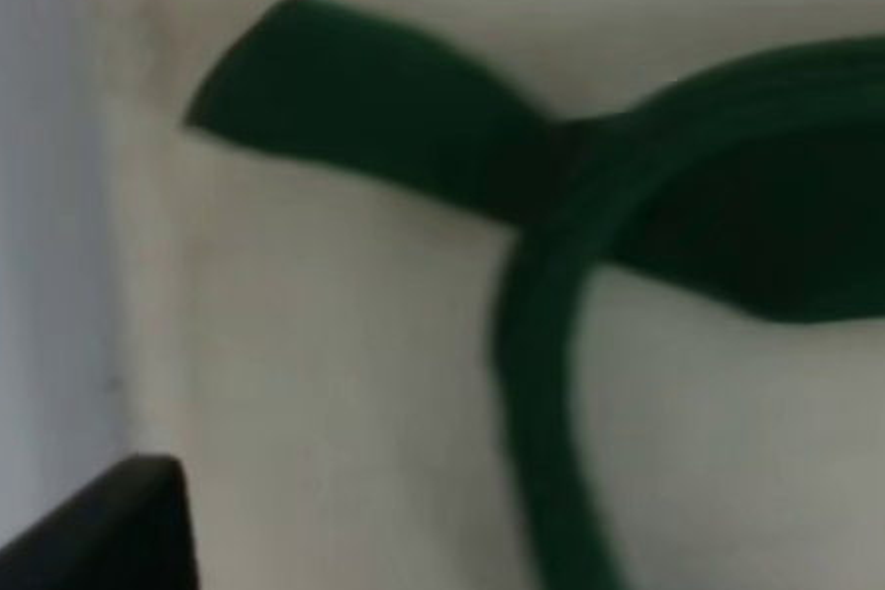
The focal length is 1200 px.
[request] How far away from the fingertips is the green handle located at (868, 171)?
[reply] 5.4 in.
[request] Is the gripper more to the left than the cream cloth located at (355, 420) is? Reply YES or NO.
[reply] NO.
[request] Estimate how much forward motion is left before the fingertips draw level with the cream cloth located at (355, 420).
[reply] 4.8 in.
